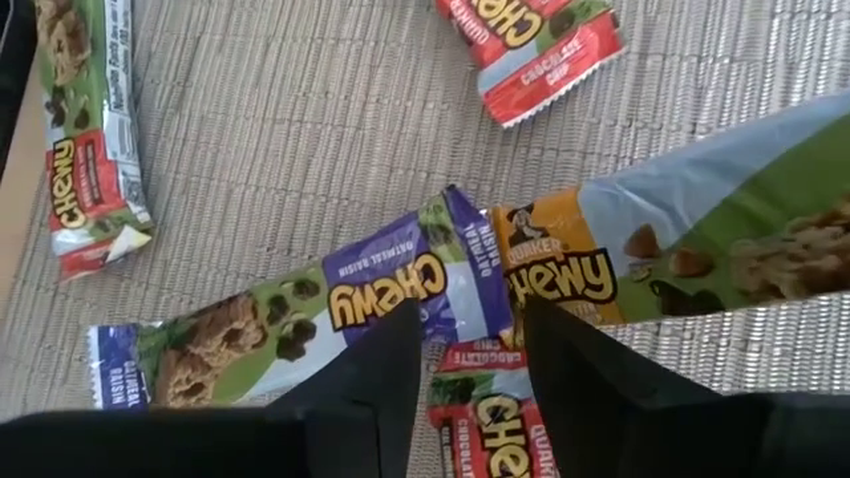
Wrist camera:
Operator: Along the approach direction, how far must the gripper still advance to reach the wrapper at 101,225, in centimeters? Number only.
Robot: 5.3
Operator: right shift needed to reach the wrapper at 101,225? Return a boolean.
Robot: False
